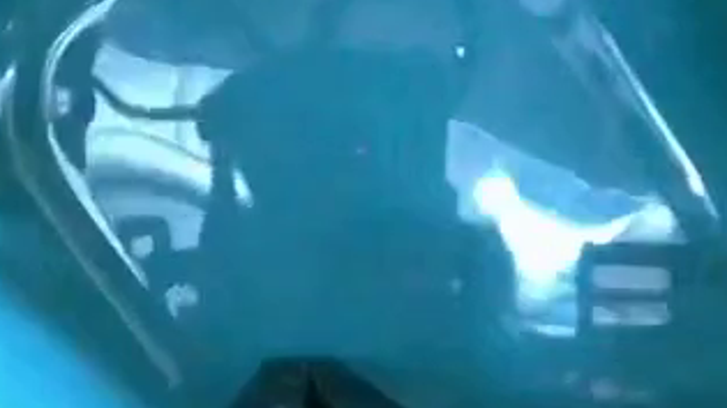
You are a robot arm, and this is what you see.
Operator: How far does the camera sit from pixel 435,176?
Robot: 0.120 m
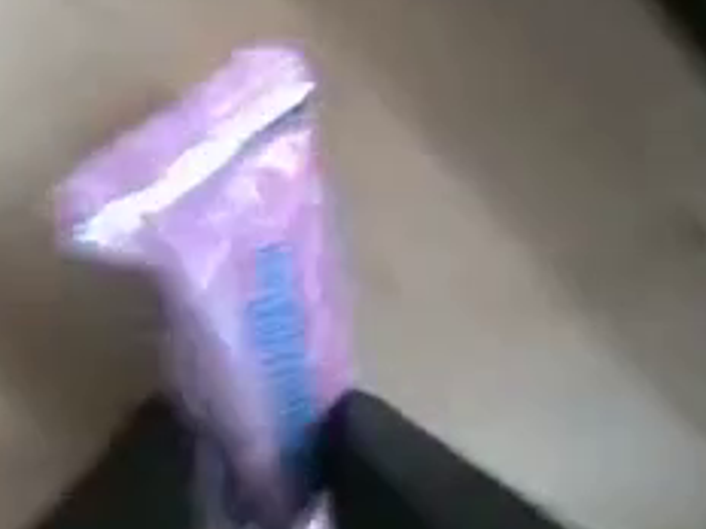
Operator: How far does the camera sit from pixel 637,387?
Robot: 0.111 m
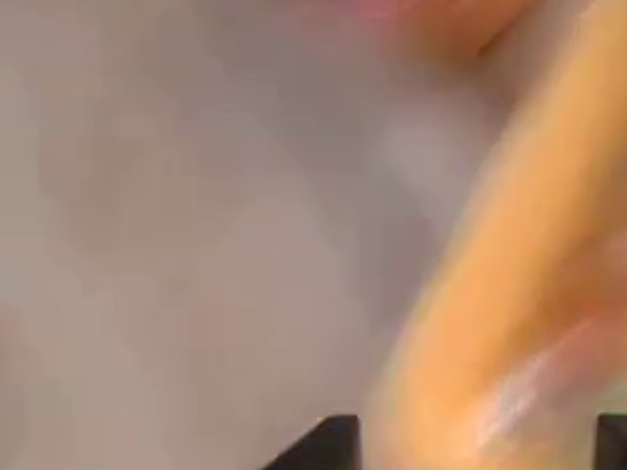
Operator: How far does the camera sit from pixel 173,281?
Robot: 0.336 m
